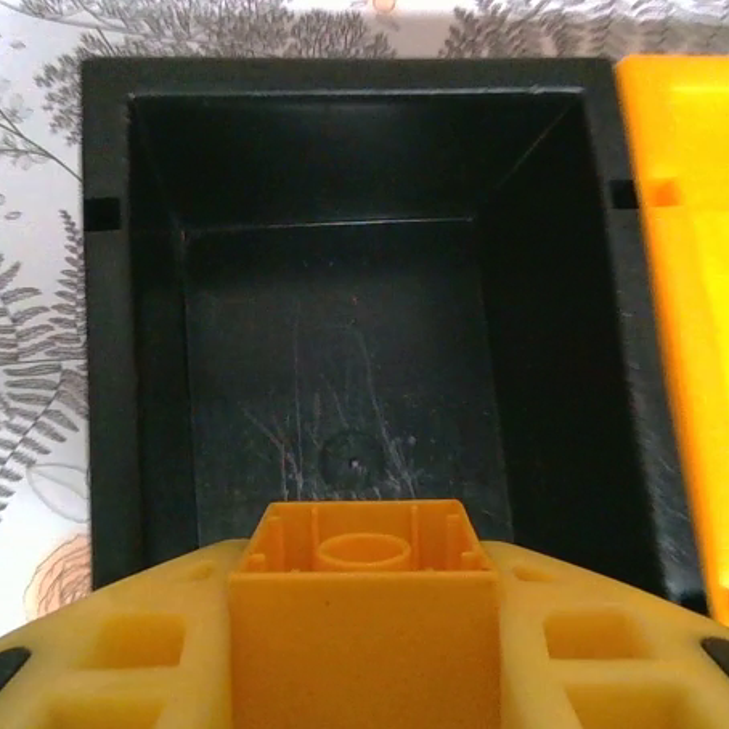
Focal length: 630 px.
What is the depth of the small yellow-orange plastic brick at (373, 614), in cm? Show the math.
Real size ≈ 2.9 cm
Endpoints: (230, 614), (500, 614)
Size in pixels = 500 − 230 = 270 px
Depth = focal length × real size / size in pixels = 630 × 2.9 / 270 = 6.8 cm
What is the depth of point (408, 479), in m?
0.20
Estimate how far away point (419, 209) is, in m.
0.20
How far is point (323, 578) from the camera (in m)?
0.06
